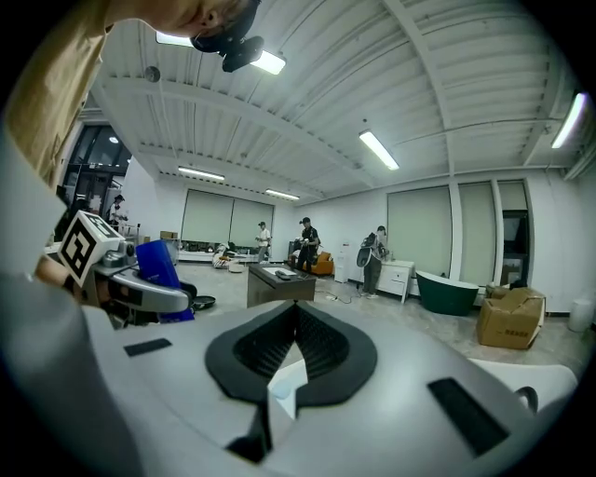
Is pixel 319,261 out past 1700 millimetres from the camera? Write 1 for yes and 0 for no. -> 1
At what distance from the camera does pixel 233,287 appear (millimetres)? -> 2698 millimetres
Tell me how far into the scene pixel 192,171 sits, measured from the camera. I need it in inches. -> 107.2 inches
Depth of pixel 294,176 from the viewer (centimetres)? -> 370.6 centimetres
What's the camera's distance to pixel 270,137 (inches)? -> 85.0 inches
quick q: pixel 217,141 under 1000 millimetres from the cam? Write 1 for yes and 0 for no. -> 0
